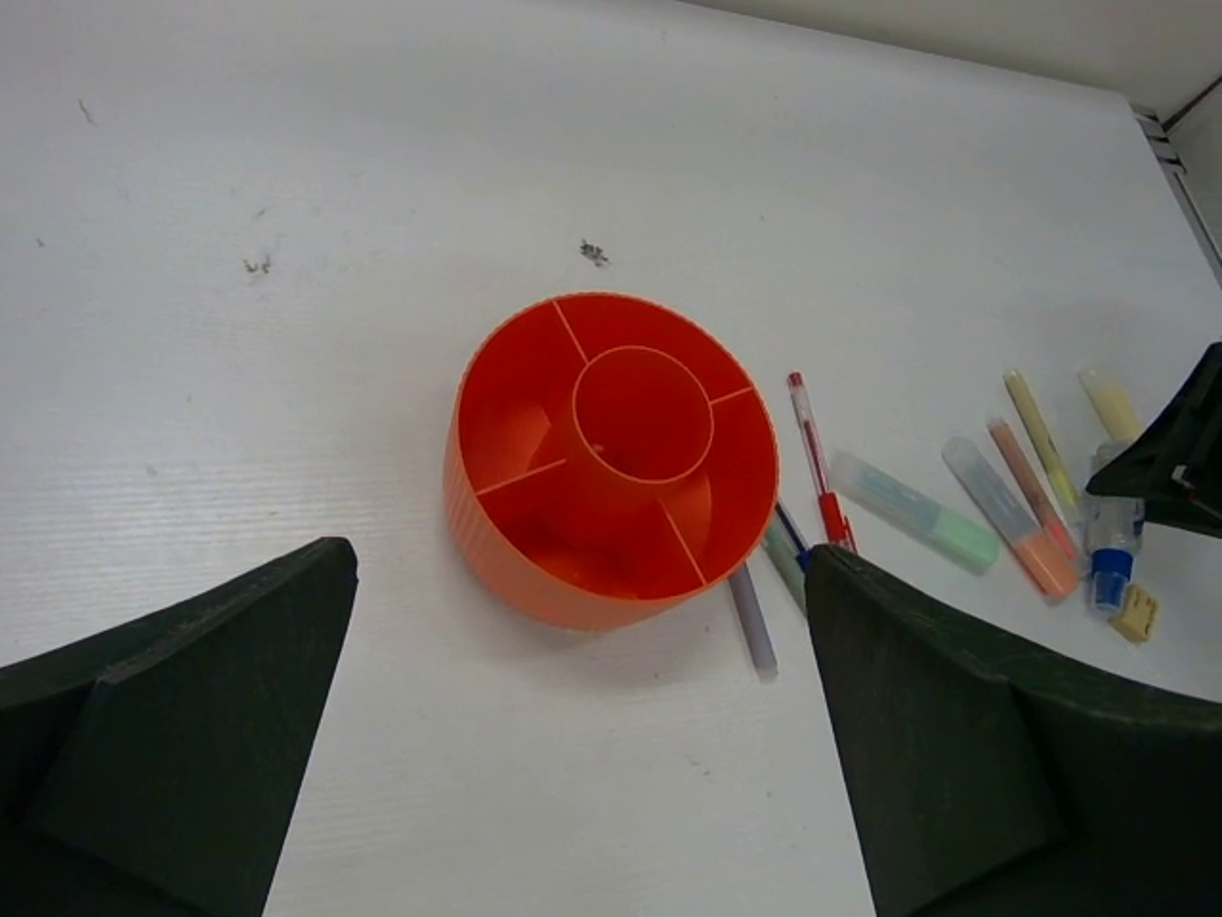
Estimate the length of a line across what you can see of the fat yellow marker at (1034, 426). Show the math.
Actual span ≈ 11.9 cm
Edge pixels: (1009, 369), (1078, 522)
Span in the image = √((1078 − 1009)² + (522 − 369)²) = 168 px
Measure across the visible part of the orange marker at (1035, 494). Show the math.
Actual span ≈ 11.3 cm
Edge pixels: (992, 418), (1076, 566)
Span in the image = √((1076 − 992)² + (566 − 418)²) = 170 px
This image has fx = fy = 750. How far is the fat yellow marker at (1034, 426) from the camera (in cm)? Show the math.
Distance from the camera = focal length × actual span ÷ span in the image = 750 × 11.9 ÷ 168 = 53.1 cm
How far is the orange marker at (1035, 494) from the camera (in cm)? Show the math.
Distance from the camera = focal length × actual span ÷ span in the image = 750 × 11.3 ÷ 170 = 49.9 cm
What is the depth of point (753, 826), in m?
0.371
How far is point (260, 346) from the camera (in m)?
0.389
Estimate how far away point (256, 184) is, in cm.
42.4
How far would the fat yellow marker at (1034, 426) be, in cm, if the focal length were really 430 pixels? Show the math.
Distance from the camera = focal length × actual span ÷ span in the image = 430 × 11.9 ÷ 168 = 30.5 cm
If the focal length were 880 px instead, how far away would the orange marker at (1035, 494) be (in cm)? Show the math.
Distance from the camera = focal length × actual span ÷ span in the image = 880 × 11.3 ÷ 170 = 58.5 cm
